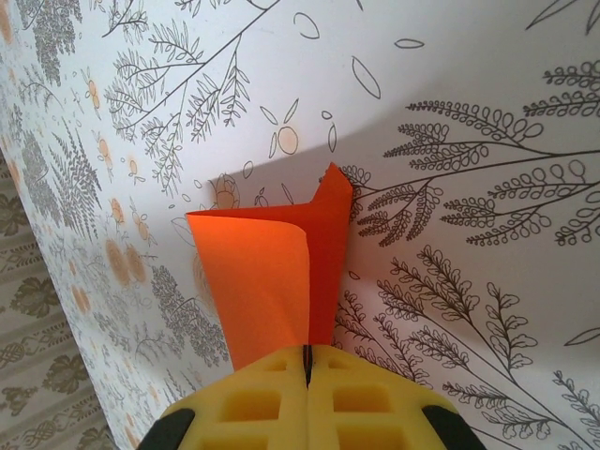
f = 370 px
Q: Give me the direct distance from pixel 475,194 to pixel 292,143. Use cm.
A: 5.9 centimeters
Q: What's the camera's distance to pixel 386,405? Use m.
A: 0.069 meters
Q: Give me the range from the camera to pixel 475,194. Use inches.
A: 3.3 inches
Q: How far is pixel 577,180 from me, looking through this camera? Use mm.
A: 70 millimeters
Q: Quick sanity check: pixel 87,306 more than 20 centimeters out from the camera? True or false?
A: true
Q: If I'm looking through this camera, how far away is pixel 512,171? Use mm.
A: 77 millimeters
